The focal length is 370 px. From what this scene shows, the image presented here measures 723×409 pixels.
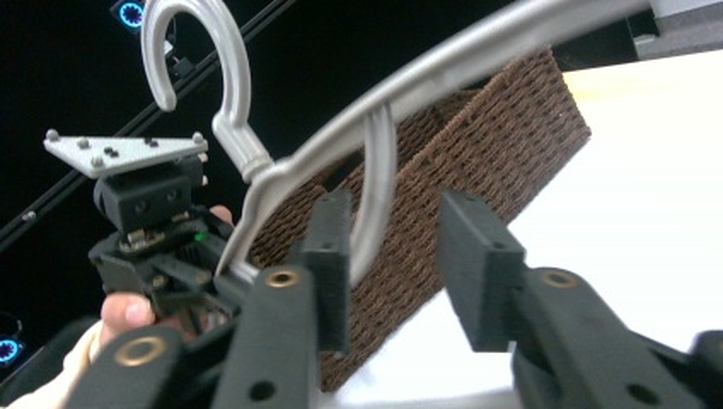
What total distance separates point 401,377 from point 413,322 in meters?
0.05

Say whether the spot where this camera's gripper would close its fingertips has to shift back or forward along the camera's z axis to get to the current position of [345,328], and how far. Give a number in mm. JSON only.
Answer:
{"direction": "back", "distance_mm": 28}

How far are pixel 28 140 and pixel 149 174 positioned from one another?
119.0 cm

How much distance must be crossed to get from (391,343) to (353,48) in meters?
1.11

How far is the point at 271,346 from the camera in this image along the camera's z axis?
58 millimetres

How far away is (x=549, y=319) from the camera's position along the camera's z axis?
61 mm

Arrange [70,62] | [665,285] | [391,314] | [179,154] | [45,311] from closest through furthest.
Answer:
[179,154]
[665,285]
[391,314]
[70,62]
[45,311]

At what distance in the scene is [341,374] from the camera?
0.35 metres

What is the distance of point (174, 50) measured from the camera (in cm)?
110.8

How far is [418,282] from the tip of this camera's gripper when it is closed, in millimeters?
250

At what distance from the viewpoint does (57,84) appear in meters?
1.04

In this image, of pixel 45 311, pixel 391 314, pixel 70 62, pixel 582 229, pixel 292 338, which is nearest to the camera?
pixel 292 338

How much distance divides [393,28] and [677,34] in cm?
105.5

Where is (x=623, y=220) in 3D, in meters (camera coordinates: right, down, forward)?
(0.207, 0.013, 0.290)

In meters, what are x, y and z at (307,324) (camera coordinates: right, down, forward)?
(-0.009, 0.021, 0.063)

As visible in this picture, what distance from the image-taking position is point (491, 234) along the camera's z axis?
0.266ft

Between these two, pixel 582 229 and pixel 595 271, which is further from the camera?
pixel 582 229

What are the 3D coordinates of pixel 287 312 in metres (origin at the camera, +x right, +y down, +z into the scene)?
(-0.013, 0.019, 0.065)

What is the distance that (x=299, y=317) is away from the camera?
6.4cm

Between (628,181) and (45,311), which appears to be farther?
(45,311)

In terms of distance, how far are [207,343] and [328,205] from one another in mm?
49

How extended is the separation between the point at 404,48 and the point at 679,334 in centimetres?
125.6

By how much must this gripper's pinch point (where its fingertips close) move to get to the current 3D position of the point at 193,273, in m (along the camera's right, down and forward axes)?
(-0.101, 0.032, 0.091)

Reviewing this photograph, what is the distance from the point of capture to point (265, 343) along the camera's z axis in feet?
0.19

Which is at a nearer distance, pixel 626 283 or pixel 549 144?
pixel 626 283

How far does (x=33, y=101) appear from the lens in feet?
3.38

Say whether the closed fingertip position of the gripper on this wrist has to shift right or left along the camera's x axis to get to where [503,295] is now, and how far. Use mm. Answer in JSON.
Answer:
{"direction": "right", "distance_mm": 21}
